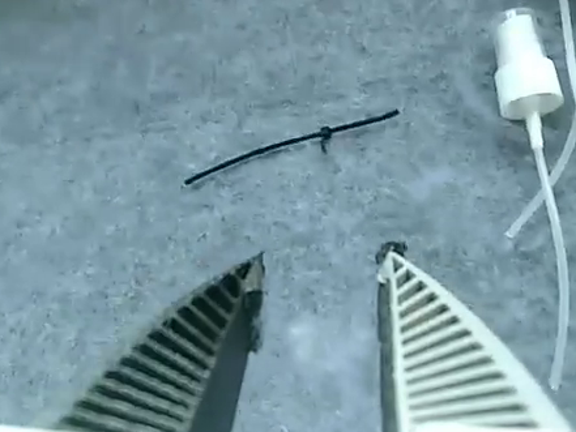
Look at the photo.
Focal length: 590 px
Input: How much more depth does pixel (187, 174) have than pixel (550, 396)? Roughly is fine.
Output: by 8 centimeters
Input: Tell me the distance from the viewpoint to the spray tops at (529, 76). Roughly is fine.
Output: Close to 22 centimeters.
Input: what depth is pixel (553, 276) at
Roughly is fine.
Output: Roughly 22 centimeters.
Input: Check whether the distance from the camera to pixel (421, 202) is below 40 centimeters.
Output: Yes
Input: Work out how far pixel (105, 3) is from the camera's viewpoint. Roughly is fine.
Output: Pixel (105, 3) sits about 35 centimeters away.
